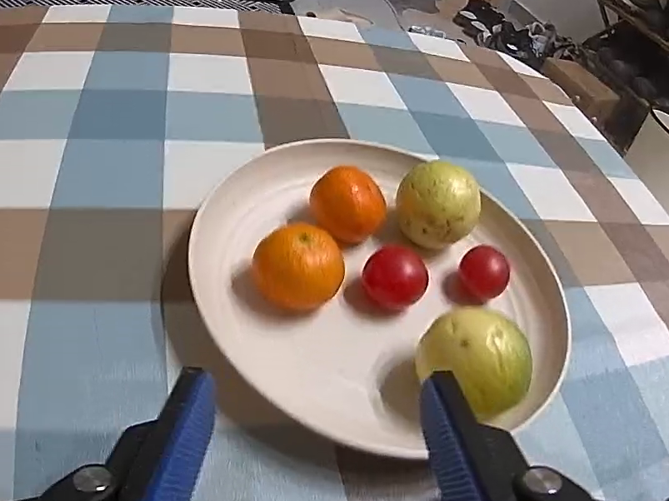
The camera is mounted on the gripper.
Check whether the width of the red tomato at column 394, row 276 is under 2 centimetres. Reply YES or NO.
NO
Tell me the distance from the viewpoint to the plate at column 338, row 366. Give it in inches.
Around 10.4 inches.
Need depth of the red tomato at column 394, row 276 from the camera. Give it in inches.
Looks like 11.1 inches.
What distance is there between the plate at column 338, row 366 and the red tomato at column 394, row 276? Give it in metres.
Approximately 0.058 metres.
